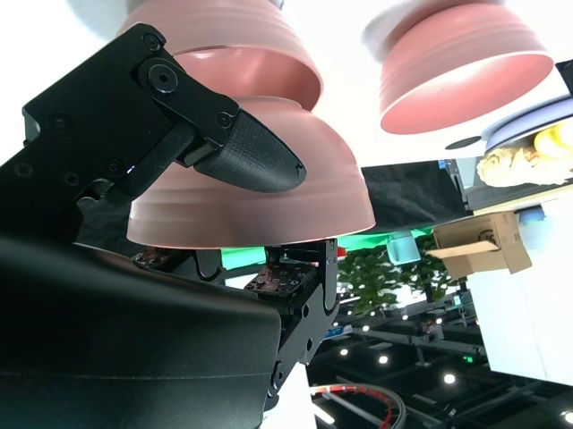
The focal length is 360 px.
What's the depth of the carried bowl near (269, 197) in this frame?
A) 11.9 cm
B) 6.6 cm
A) 11.9 cm
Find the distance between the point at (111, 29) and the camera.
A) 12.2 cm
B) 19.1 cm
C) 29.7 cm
B) 19.1 cm
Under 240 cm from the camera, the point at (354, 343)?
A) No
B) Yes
A) No
